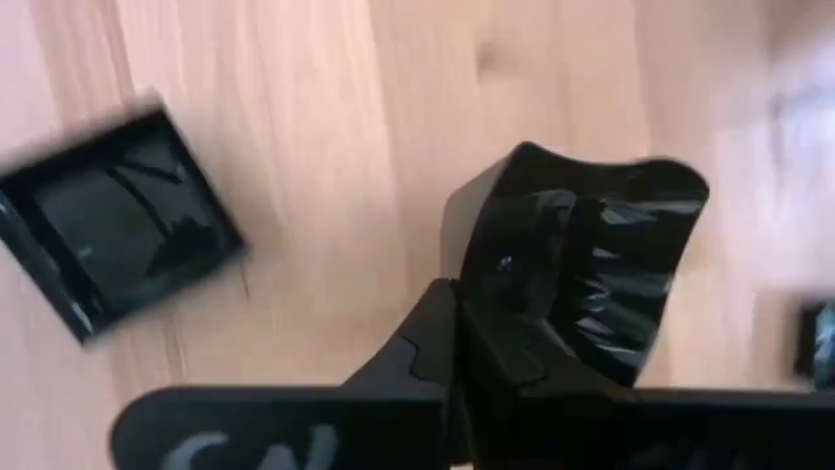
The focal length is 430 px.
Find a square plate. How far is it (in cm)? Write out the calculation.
Pixel: (111, 222)
Edges: (69, 140), (156, 302)
Size in pixels = sqrt((156 - 69)^2 + (302 - 140)^2) = 184 px
Real size ≈ 6.2 cm
Depth = focal length * real size / size in pixels = 430 * 6.2 / 184 = 14.5 cm
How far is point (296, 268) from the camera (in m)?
0.17
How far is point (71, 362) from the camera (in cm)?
15.2
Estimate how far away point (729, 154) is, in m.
0.24
